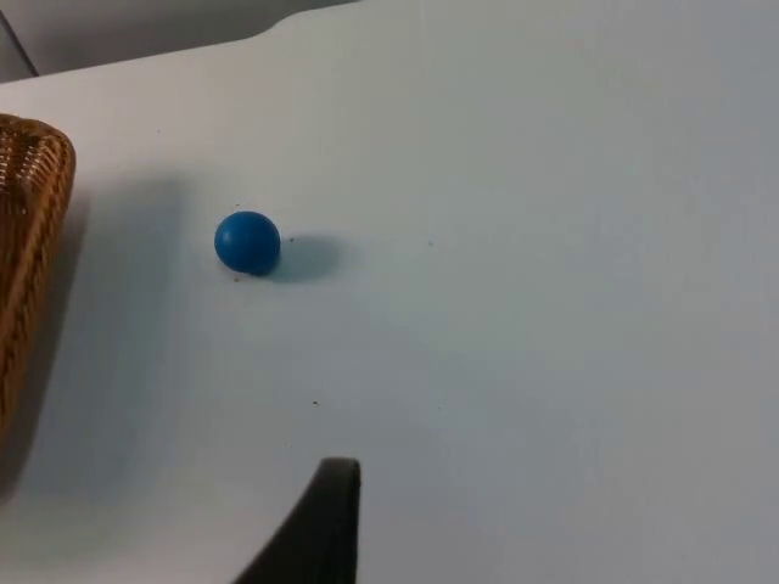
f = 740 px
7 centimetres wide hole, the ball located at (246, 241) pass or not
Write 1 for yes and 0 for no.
1
